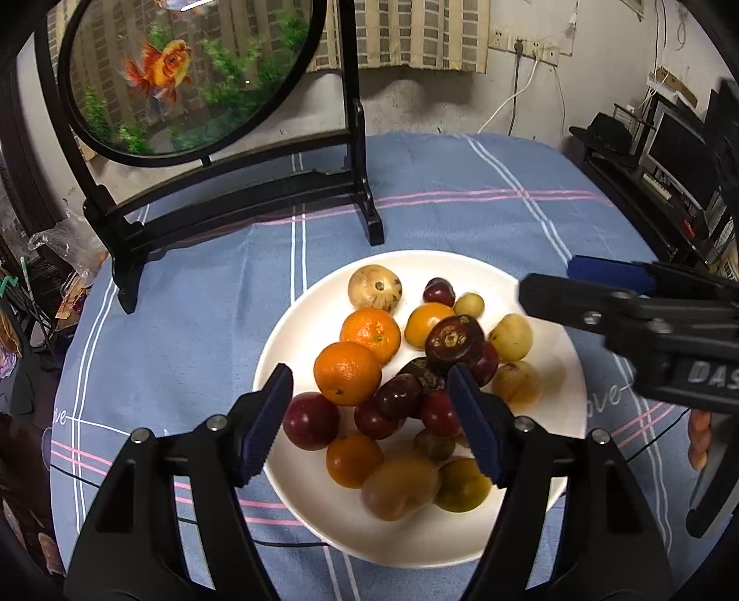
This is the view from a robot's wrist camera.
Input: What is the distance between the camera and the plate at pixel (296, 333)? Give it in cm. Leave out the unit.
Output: 22.1
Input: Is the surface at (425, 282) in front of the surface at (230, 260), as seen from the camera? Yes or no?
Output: yes
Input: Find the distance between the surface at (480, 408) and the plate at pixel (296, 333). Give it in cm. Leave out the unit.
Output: 16.7
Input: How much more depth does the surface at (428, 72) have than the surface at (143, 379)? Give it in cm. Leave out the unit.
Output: 49.1
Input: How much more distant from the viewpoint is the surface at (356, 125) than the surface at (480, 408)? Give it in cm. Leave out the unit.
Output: 17.7
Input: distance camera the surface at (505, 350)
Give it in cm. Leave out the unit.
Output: 19.9
